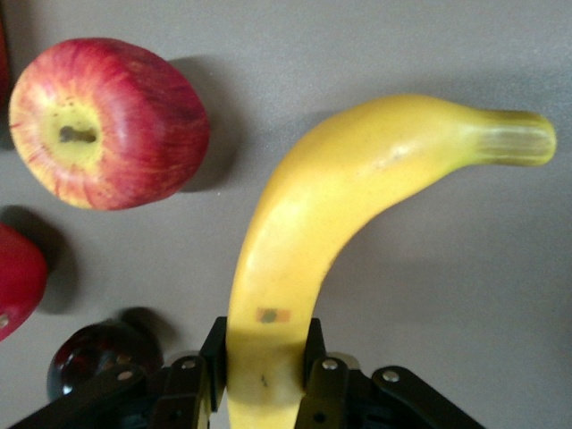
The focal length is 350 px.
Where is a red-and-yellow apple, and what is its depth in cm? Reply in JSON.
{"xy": [110, 124], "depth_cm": 12.2}
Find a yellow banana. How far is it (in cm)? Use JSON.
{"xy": [380, 151], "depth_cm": 11.0}
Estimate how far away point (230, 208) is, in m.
0.192
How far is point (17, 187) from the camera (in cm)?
21.6
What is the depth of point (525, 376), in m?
0.185
